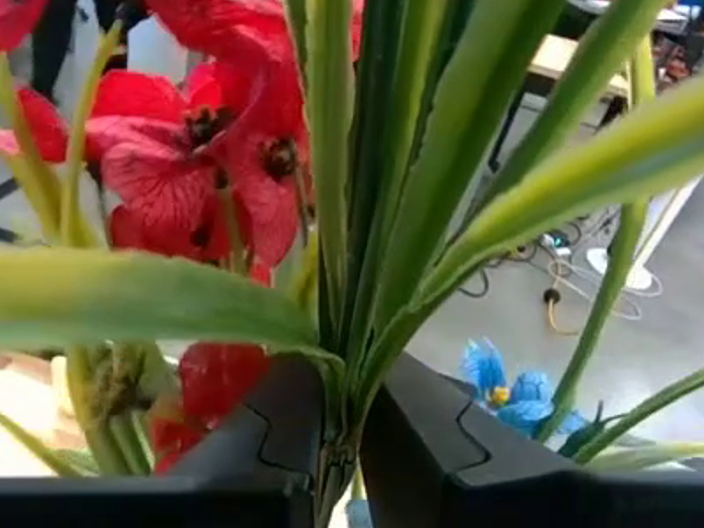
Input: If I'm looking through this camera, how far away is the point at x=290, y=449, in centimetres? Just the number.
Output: 6.3
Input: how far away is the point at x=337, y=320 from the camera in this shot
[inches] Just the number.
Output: 3.7
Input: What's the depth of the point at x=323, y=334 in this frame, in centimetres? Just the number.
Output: 9.6
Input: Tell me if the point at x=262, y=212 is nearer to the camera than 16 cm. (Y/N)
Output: Y
